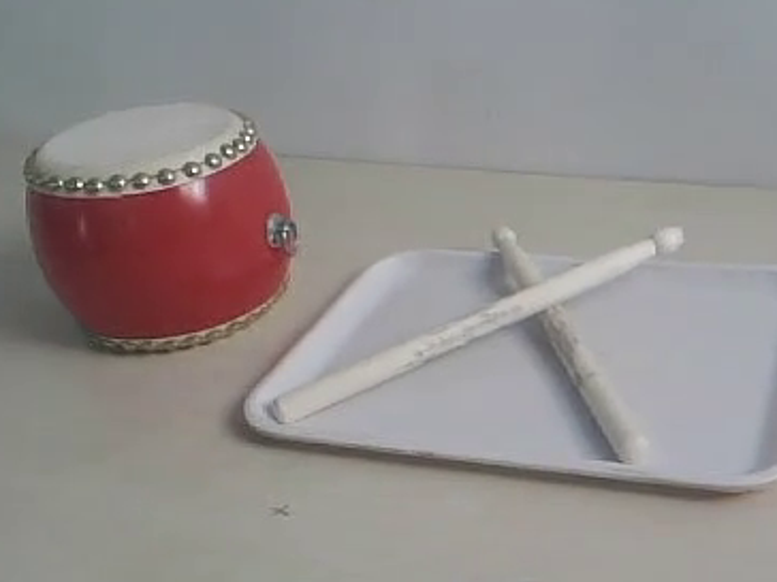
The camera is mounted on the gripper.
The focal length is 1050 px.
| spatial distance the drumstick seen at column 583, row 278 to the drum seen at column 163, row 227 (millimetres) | 219 |
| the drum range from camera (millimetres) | 545 |
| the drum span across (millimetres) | 137 |
